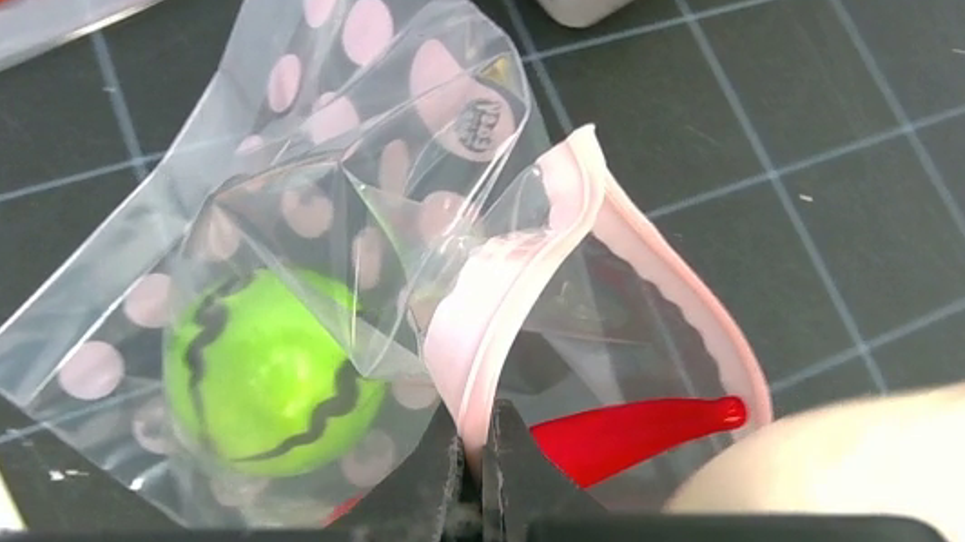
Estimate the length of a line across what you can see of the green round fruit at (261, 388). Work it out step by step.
Actual span ≈ 9.7 cm
Edges: (185, 312), (333, 460)
Span in the image = sqrt((333 - 185)^2 + (460 - 312)^2) = 209 px
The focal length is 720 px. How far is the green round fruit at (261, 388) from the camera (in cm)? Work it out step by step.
Depth = focal length * actual span / span in the image = 720 * 9.7 / 209 = 33.4 cm
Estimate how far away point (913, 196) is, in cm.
41.4
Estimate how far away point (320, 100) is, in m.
0.365
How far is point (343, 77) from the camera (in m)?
0.372
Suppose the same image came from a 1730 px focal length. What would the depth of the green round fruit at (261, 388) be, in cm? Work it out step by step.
Depth = focal length * actual span / span in the image = 1730 * 9.7 / 209 = 80.3 cm
